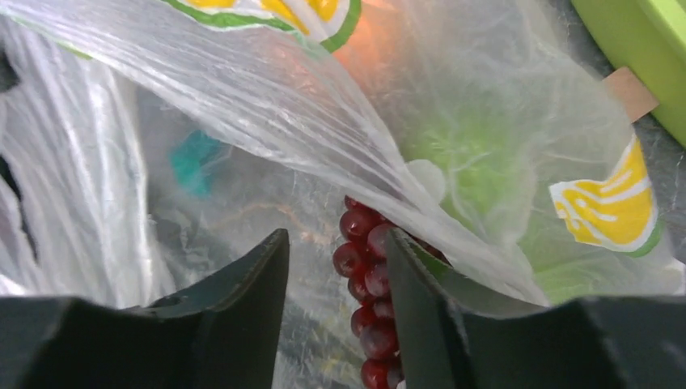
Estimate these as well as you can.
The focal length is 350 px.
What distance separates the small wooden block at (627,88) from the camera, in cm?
20.2 cm
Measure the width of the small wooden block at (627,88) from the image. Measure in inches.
0.6 in
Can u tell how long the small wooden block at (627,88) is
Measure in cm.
3.0 cm
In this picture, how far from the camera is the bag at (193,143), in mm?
273 mm
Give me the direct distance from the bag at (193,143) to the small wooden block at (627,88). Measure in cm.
29.2 cm
